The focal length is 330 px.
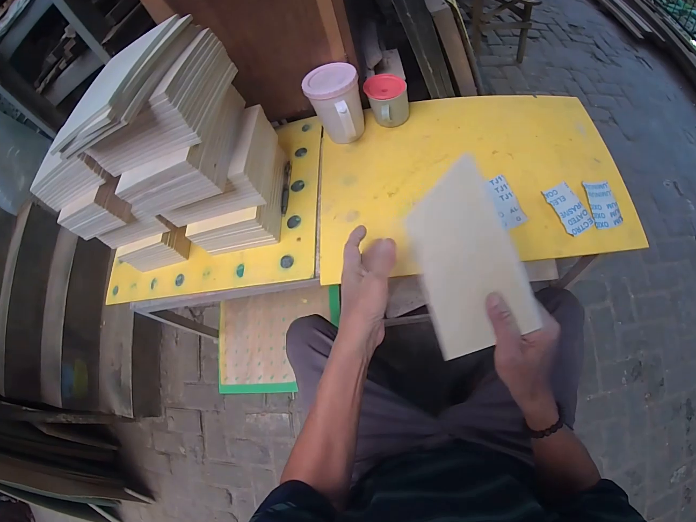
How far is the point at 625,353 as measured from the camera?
793 mm

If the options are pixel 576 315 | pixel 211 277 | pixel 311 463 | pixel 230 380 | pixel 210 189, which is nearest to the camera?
pixel 311 463

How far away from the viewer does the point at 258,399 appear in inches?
41.68

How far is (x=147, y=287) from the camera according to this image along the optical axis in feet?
2.12

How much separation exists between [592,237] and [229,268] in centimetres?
65.9

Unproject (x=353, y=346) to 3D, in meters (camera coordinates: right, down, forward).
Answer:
(0.005, 0.093, 0.355)

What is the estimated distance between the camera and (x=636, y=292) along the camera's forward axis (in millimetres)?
844

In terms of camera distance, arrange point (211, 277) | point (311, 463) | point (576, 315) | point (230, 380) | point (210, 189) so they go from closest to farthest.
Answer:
point (311, 463), point (210, 189), point (576, 315), point (211, 277), point (230, 380)

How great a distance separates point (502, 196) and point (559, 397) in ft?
1.20

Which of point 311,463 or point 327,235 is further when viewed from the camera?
point 327,235

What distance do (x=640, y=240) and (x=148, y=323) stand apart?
151.3 centimetres

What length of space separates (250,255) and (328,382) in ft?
1.08

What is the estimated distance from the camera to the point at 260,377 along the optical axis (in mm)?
872

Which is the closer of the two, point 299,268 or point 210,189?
point 210,189

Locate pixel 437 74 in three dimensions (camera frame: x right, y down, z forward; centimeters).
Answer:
(17.0, -38.3, 57.6)

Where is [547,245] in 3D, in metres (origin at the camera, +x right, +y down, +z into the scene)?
(0.320, -0.030, 0.465)

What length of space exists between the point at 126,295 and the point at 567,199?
3.116ft

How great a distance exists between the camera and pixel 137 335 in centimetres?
108.3

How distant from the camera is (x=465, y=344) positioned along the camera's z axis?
351 millimetres

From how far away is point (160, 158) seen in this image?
0.36 metres

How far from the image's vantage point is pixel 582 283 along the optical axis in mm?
934

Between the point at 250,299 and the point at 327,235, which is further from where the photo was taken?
the point at 250,299

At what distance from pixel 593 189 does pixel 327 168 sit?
517mm
